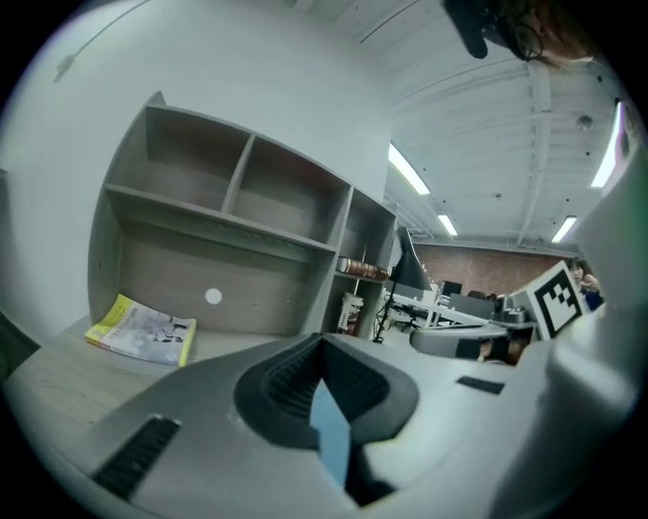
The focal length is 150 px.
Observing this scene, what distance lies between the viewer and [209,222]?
1.153ft

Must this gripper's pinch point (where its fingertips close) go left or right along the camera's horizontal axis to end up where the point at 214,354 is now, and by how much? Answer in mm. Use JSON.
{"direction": "left", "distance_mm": 276}

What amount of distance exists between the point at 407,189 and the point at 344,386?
11.988 ft

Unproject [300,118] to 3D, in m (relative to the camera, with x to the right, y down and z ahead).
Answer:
(-0.083, -0.545, 0.464)

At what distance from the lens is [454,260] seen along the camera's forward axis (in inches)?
160.51

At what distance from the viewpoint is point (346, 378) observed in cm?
7.3

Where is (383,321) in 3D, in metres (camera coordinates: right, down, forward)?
(0.245, 0.251, 0.561)

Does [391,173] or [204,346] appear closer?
[204,346]

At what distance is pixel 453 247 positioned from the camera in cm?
415.7

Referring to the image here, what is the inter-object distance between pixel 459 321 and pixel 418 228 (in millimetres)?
3441

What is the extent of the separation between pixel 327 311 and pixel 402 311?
3.28 metres

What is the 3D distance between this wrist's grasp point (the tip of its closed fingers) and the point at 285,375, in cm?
5.3

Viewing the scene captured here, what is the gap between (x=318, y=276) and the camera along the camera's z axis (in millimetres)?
490

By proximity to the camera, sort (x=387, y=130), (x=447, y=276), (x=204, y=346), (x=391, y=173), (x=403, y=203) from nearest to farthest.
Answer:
(x=204, y=346) → (x=387, y=130) → (x=391, y=173) → (x=403, y=203) → (x=447, y=276)

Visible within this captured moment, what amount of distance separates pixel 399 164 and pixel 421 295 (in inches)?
78.87

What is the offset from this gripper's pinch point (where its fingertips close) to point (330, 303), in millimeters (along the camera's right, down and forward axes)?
(29, 132, 510)

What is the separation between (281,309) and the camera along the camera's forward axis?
0.51 m

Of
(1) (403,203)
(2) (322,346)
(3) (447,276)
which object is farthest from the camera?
(3) (447,276)

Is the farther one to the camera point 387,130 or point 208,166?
point 387,130

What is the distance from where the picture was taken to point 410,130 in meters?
1.49

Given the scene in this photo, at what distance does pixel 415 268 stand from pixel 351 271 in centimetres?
20.9

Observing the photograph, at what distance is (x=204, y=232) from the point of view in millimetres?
351

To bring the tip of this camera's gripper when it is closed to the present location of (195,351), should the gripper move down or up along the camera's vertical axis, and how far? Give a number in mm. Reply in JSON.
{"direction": "down", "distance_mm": 174}

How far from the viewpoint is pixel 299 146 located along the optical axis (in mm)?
482

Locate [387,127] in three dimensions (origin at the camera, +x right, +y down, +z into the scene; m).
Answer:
(0.413, -0.832, 0.744)

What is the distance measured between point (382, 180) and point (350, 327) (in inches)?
28.99

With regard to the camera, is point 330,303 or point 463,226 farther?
point 463,226
